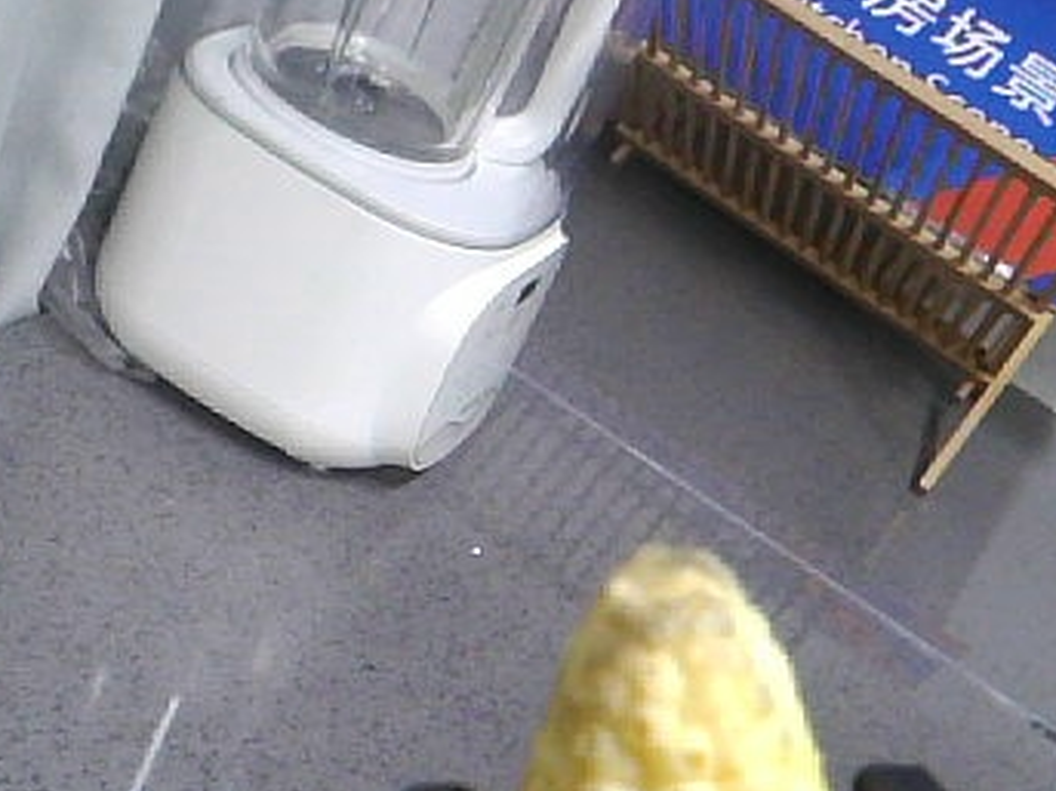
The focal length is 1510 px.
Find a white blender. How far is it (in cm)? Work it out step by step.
Position in the image: (337, 238)
Opposite edges: (214, 31), (561, 175)
Size in pixels = sqrt((561 - 214)^2 + (175 - 31)^2) = 376 px
Actual size: about 19.9 cm
Depth = focal length * actual size / size in pixels = 1510 * 19.9 / 376 = 79.9 cm
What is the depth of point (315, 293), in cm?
75.6
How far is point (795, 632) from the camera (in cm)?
95.1
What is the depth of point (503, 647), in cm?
79.9
